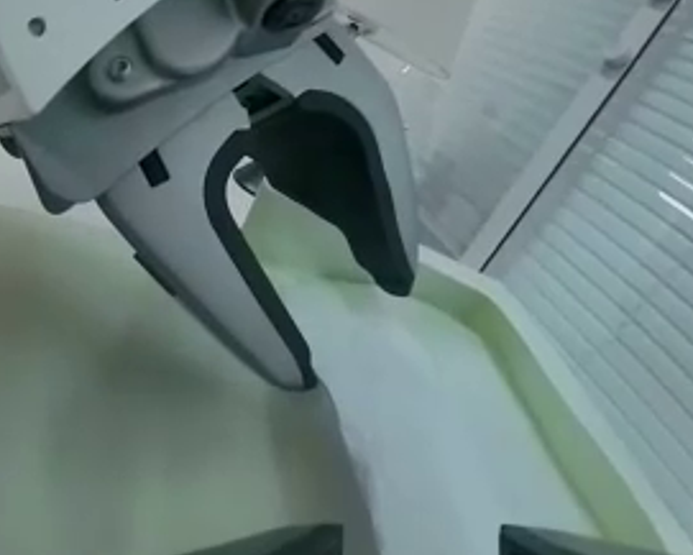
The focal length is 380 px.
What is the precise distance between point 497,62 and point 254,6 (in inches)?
19.30

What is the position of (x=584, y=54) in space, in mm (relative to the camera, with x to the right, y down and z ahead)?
(249, -258, 359)

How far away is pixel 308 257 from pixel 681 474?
0.336 m

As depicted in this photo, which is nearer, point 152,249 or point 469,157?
point 152,249

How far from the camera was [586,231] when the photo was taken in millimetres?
337

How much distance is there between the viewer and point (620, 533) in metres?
0.162

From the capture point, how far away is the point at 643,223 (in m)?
0.289

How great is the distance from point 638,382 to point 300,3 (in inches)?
13.87

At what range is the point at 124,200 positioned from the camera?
0.333 feet

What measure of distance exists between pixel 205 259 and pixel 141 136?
0.038 m

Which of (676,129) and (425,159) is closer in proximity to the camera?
(676,129)

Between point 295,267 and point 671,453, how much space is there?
0.329 metres

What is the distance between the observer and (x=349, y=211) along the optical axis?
0.157 meters

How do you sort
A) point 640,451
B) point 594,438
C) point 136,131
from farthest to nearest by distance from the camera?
point 640,451 → point 594,438 → point 136,131

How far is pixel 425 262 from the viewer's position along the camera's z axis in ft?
0.877

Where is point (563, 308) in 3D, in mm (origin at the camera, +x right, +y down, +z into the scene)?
(215, 26, 346)

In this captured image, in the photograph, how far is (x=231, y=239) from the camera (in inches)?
4.68

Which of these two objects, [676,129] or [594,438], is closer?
[594,438]

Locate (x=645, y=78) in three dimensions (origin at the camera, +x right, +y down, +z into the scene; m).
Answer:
(0.278, -0.208, 0.296)

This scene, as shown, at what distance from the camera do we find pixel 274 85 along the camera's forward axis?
0.120m

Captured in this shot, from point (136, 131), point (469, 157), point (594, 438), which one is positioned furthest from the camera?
point (469, 157)

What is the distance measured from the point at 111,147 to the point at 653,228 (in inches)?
14.87

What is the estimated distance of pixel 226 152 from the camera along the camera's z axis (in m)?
0.115
